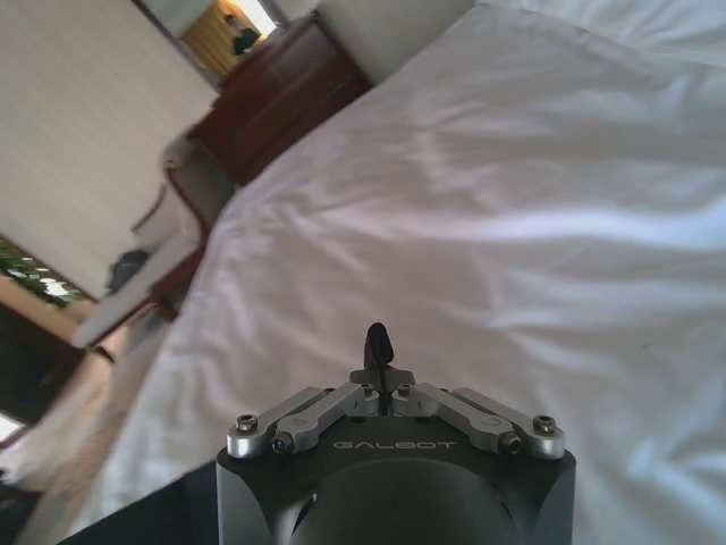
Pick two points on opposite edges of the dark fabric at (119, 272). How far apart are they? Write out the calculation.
Real size ≈ 41.3 cm
Endpoints: (106, 286), (142, 250)
Size in the image = √((142 − 106)² + (286 − 250)²) = 51 px
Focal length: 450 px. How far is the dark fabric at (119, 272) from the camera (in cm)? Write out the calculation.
Distance from the camera = focal length × real size ÷ size in the image = 450 × 41.3 ÷ 51 = 364.4 cm
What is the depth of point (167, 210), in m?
3.568
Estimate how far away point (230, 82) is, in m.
3.071
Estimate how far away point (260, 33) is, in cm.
296.1
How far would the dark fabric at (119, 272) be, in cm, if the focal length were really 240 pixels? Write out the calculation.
Distance from the camera = focal length × real size ÷ size in the image = 240 × 41.3 ÷ 51 = 194.4 cm
